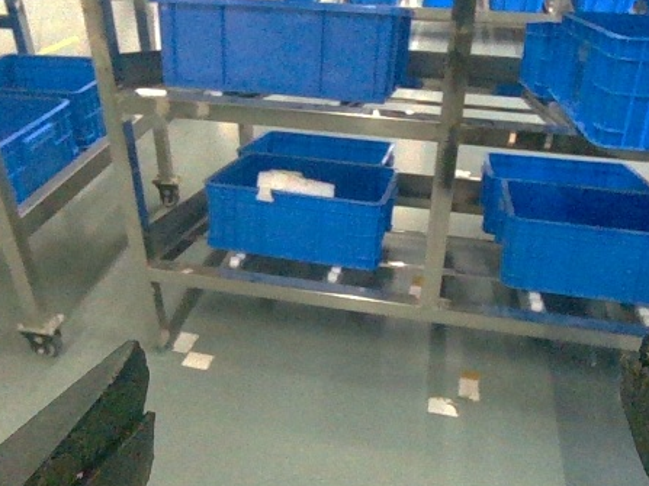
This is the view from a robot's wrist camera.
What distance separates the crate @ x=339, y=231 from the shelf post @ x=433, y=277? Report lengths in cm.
about 24.7 centimetres
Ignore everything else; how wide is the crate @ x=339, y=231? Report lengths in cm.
about 41.5 centimetres
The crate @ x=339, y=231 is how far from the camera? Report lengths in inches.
about 51.9 inches
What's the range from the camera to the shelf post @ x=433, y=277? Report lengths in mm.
about 1191 millimetres
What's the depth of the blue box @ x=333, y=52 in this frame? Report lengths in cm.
about 106.5 centimetres
